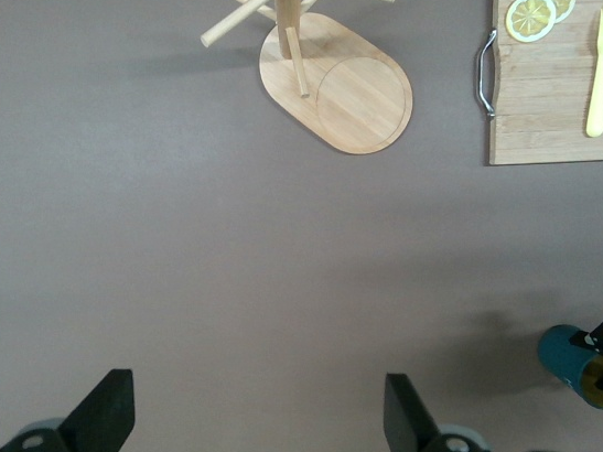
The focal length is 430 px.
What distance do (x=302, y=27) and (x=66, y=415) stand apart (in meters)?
0.665

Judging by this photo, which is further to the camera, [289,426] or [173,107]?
[289,426]

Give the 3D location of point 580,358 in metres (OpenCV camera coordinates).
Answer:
(0.360, 0.172, 0.556)

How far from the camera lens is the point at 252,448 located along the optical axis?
0.652 meters

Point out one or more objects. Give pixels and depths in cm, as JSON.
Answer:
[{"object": "cup", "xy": [581, 364], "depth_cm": 54.9}]

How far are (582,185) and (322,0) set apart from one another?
44.1 centimetres

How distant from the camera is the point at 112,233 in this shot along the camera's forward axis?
0.601 m

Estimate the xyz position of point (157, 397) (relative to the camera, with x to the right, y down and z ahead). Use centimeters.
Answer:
(-22.0, 26.2, 63.6)

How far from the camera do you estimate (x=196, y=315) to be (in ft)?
2.036

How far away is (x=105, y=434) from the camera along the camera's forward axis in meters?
0.124

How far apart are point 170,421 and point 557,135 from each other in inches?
27.28

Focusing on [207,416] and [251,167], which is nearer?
[251,167]

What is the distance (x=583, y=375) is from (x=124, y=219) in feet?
2.168

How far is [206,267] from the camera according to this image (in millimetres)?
612

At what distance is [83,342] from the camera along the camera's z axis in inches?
24.46

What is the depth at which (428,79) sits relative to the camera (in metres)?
0.586

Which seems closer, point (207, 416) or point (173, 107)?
point (173, 107)

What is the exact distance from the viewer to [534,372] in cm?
64.7
